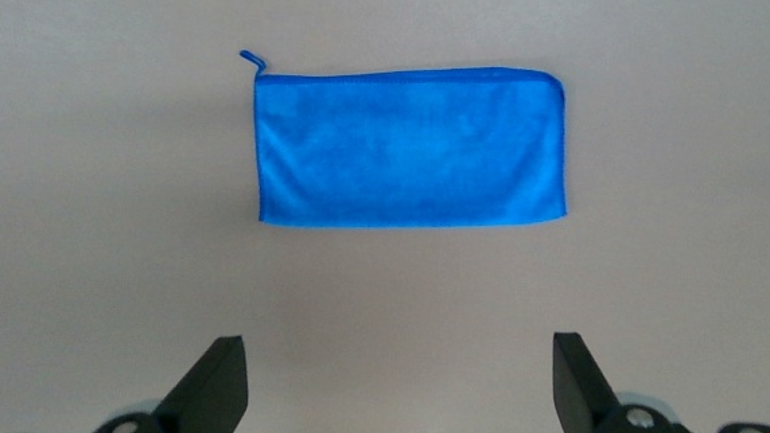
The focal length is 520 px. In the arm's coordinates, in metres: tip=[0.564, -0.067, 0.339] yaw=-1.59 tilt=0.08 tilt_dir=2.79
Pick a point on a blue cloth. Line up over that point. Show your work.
Blue cloth: at (447, 145)
Spot straight below the gripper: (428, 147)
Gap right in the image ~ 0.018 m
Gap up in the image ~ 0.001 m
Image right, in the arm's axes = (cos(yaw), sin(yaw)) = (cos(-1.59), sin(-1.59)) = (-0.019, -1.000)
Image up, in the arm's axes = (-sin(yaw), cos(yaw)) = (1.000, -0.019)
Move = gap right * image right + gap up * image up = 0.018 * (-0.019, -1.000) + 0.001 * (1.000, -0.019) = (0.001, -0.018) m
Goal = tip + move = (0.564, -0.067) + (0.001, -0.018) = (0.565, -0.085) m
Length of the move = sqrt(0.001**2 + (-0.018)**2) = 0.018 m
Lined up before moving (within 0.02 m)? 0.018 < 0.02, so yes
